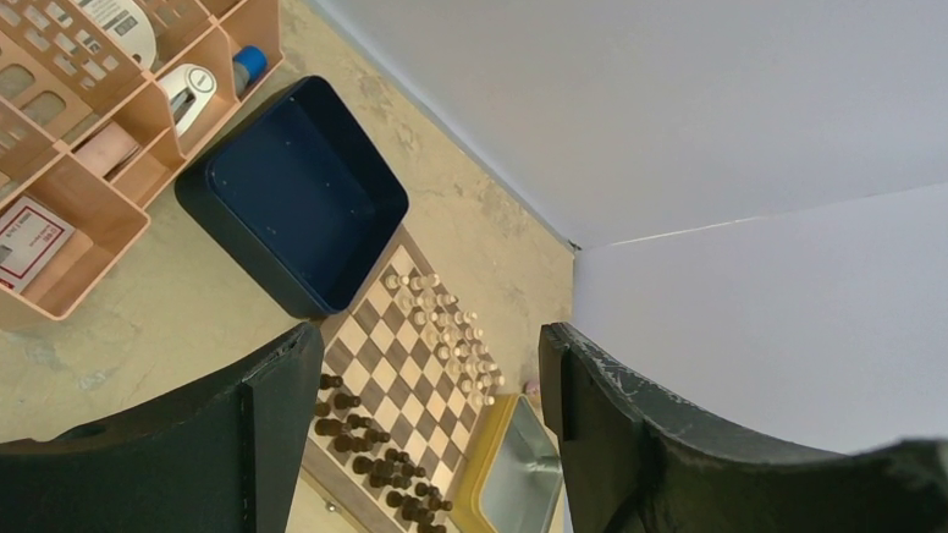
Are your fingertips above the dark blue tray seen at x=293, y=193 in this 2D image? No.
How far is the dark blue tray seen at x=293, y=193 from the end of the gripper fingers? The fingertips are 0.447 meters from the dark blue tray.
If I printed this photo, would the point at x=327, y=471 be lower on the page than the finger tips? Yes.
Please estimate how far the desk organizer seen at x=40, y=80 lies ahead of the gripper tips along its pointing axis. 0.261 meters along the approach axis.
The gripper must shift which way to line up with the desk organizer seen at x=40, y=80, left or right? It's left for the desk organizer seen at x=40, y=80.
